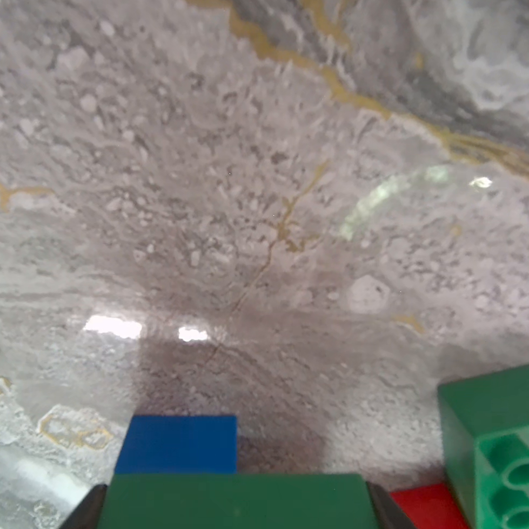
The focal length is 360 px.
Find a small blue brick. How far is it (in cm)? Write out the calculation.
Pixel: (177, 443)
Opposite edges: (122, 445), (236, 444)
Span in the image = √((236 - 122)² + (445 - 444)²) = 114 px
Real span ≈ 3.2 cm
Depth = focal length × real span / span in the image = 360 × 3.2 / 114 = 10.1 cm
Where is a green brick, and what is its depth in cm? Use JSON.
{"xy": [235, 520], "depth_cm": 8.0}
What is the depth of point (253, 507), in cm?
8.3
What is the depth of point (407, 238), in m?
0.087
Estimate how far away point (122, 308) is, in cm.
9.6
